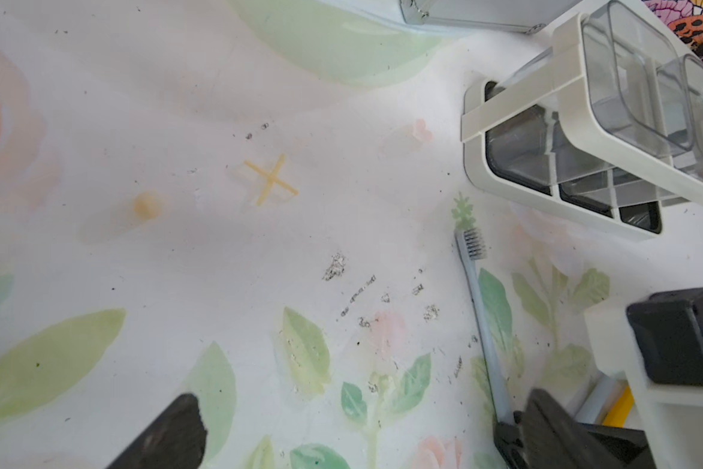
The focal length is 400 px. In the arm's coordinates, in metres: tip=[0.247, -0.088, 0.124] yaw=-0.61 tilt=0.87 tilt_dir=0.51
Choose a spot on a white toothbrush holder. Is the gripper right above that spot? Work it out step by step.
White toothbrush holder: pixel (612, 141)
Where the gripper would land: (253, 367)
Gap right in the picture ≈ 0.166 m
Gap up in the picture ≈ 0.108 m
Picture right, in the arm's axes = (cos(yaw), sin(yaw)) = (cos(-0.61), sin(-0.61)) = (0.820, -0.573)
Picture up, in the arm's axes = (-sin(yaw), cos(yaw)) = (0.573, 0.820)
Move = gap right × picture right + gap up × picture up = 0.166 × (0.820, -0.573) + 0.108 × (0.573, 0.820) = (0.198, -0.007) m
Target = tip + move = (0.247, -0.088) + (0.198, -0.007) = (0.445, -0.095) m
Length of the move = √(0.198² + (-0.007)²) = 0.198 m
Lined up (within 0.02 m)? 0.198 ≥ 0.02, so no
